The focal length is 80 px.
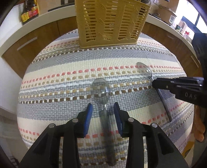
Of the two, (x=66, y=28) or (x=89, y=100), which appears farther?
(x=66, y=28)

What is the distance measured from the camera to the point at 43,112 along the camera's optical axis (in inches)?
4.58

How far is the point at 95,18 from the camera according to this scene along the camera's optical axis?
0.404 ft

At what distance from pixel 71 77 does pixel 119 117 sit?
121 mm

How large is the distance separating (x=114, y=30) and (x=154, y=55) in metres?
0.156

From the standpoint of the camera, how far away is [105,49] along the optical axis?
0.197 m

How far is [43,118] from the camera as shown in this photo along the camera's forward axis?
0.366 ft

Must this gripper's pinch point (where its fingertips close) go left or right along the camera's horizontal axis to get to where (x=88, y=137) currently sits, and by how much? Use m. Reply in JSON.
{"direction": "left", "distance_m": 0.024}

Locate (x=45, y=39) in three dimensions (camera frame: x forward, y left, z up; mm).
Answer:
(241, 263, 208)

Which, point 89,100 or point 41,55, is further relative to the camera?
point 41,55

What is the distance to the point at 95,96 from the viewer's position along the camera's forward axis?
0.458 feet

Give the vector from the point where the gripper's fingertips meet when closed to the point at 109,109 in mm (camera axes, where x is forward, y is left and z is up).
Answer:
(1, -11, -6)

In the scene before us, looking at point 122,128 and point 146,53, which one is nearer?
point 122,128

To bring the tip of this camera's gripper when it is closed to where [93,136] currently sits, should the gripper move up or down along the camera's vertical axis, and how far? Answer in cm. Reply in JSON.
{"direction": "down", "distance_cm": 4.7}

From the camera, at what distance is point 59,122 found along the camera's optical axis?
11.4cm

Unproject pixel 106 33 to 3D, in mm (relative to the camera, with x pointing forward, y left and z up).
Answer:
(168, -7, 129)

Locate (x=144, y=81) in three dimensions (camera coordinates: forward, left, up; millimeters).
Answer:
(162, -91, 10)

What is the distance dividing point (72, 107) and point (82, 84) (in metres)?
0.046

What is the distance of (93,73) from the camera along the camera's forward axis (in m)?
0.161

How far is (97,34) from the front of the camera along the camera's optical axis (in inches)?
6.52

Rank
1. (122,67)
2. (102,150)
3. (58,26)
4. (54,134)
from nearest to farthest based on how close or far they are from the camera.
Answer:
(54,134) → (102,150) → (122,67) → (58,26)

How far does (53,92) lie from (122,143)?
158mm

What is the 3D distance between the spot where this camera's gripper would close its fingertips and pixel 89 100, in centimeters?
2.6

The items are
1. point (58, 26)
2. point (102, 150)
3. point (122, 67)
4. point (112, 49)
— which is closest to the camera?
point (102, 150)

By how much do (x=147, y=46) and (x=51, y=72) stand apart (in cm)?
30.9

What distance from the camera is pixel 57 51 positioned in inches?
7.34

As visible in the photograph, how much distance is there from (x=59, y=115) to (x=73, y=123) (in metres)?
0.068
